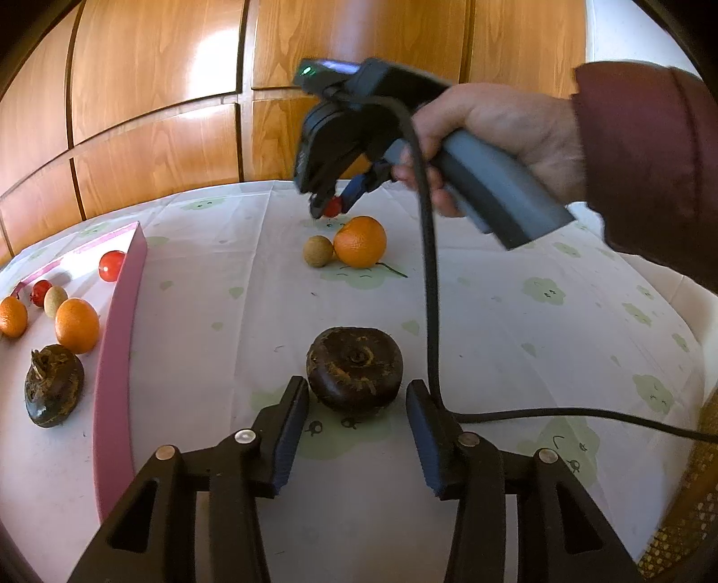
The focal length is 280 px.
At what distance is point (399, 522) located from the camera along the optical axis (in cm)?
7.9

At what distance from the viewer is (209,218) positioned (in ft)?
0.88

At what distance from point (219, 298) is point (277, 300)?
0.133 feet

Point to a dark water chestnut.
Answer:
(355,367)

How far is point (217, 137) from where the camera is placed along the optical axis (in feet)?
1.11

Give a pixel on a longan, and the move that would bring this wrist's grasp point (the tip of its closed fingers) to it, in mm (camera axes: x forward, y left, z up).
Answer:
[317,251], offset (69, 29, 80)

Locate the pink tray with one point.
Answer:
[117, 341]

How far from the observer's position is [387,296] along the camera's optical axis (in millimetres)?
186

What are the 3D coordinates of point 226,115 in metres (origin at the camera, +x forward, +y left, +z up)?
(0.321, 0.208, 0.316)

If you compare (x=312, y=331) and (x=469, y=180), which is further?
(x=312, y=331)

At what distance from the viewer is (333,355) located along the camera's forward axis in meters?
0.11

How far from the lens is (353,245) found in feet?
0.63

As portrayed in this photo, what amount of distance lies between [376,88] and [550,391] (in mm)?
190

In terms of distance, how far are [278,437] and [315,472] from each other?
0.099 ft

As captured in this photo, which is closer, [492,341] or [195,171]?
[492,341]

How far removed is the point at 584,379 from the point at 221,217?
369 mm

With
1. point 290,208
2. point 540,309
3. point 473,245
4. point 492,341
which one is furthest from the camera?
point 290,208

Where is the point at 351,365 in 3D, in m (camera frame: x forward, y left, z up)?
(0.108, 0.002, -0.021)

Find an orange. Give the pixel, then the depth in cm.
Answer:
[360, 242], 19.2 cm

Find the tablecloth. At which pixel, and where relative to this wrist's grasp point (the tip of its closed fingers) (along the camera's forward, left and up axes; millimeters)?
(493, 314), offset (51, -99, 34)

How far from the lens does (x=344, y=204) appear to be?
0.863 feet

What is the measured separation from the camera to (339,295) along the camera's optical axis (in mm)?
182
